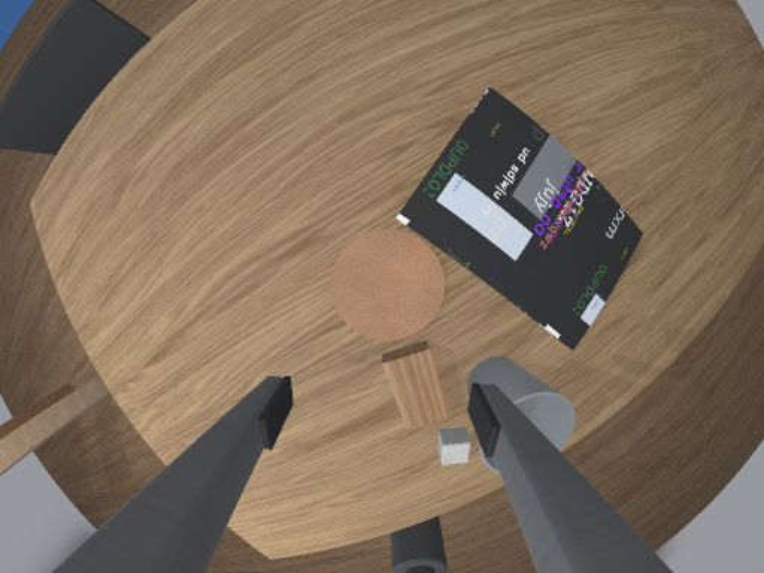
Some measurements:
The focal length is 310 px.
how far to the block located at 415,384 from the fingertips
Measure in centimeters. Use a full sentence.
Distance from the claw tips to the block located at 415,384 is estimated at 19.0 cm.

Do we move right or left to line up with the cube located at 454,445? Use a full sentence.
For alignment with the cube located at 454,445, the direction of travel is right.

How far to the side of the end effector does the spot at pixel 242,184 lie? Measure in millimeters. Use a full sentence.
Relative to the jaws, the side-to-side position of the spot at pixel 242,184 is 137 mm left.

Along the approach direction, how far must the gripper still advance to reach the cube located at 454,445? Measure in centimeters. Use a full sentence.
Looking down the gripper's axis, the fingertips are behind the cube located at 454,445 by 15.7 cm.

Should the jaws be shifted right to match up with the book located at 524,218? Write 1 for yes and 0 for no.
1

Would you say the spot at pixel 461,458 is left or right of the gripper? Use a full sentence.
To reach the spot at pixel 461,458, the hand has to go right.

